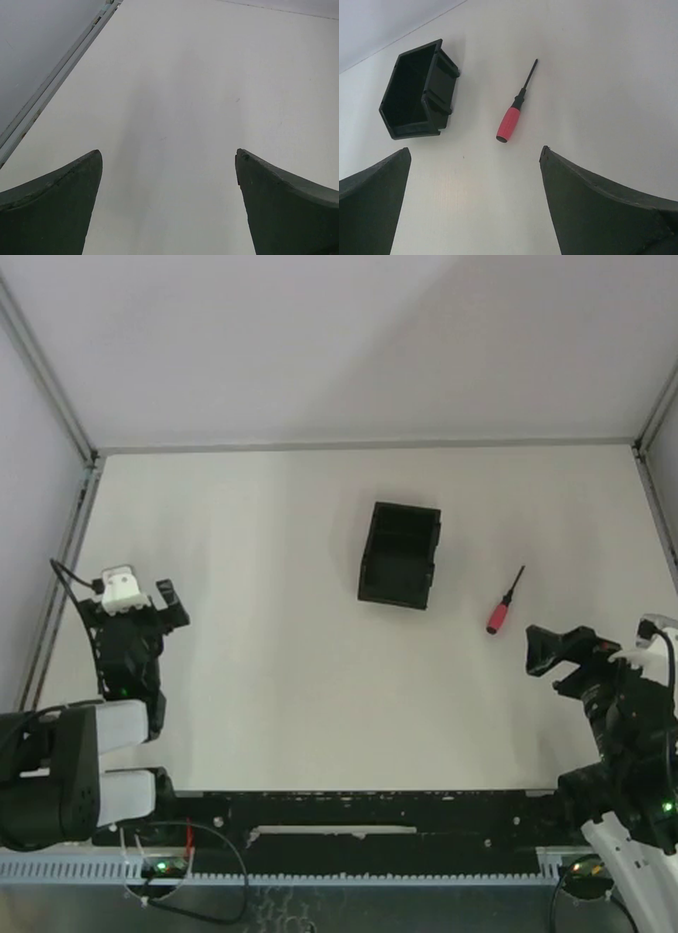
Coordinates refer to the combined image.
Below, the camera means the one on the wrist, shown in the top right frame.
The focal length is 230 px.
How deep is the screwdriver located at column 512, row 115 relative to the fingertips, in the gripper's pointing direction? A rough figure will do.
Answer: About 0.15 m.
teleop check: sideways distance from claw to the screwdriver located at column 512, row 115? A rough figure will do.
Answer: Right: 0.05 m.
